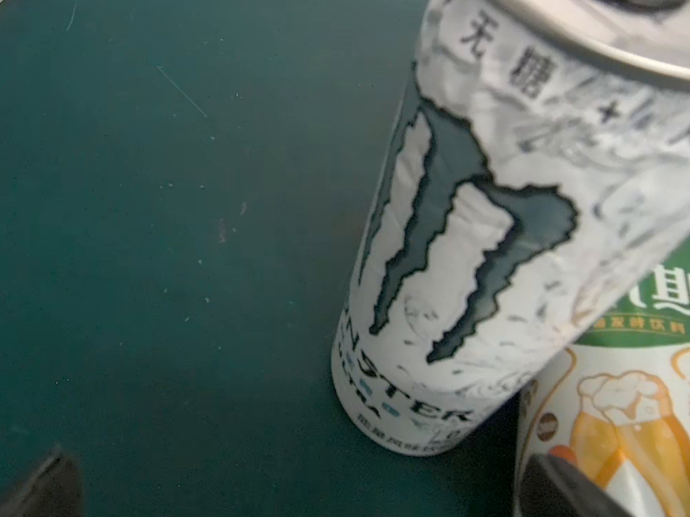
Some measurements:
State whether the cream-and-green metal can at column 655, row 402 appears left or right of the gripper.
Right!

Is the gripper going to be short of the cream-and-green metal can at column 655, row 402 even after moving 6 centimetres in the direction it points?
Nope

